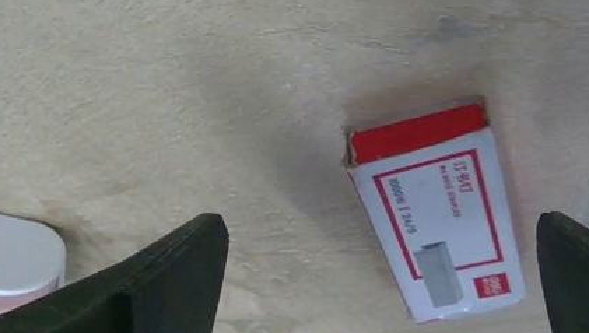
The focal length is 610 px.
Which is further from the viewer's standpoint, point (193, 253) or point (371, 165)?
point (371, 165)

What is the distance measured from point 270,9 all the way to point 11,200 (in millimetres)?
98

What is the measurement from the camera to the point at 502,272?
0.561 ft

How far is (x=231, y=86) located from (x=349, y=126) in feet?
0.10

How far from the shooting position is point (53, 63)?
6.18 inches

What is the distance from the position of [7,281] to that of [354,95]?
106 millimetres

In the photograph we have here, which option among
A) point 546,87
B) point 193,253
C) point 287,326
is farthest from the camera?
point 287,326

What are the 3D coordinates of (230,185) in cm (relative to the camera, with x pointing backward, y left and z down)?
(-17.8, 1.8, 0.5)

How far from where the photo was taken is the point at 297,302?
0.690ft

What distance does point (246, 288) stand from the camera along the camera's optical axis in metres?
0.21

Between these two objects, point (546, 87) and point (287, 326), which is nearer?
point (546, 87)

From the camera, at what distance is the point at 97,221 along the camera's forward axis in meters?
0.19

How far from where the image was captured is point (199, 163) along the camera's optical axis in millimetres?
174

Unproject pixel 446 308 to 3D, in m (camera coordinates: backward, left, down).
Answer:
(-0.182, -0.047, 0.044)

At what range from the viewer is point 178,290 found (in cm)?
11.9

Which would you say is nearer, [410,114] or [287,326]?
[410,114]

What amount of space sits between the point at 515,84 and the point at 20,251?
0.14 m

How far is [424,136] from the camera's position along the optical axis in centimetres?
14.9

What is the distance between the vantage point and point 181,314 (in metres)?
0.12

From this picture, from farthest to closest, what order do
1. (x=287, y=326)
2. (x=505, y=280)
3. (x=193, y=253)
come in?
(x=287, y=326) → (x=505, y=280) → (x=193, y=253)

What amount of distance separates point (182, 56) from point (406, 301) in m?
0.10

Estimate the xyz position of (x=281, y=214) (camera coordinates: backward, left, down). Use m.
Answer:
(-0.185, 0.003, 0.014)
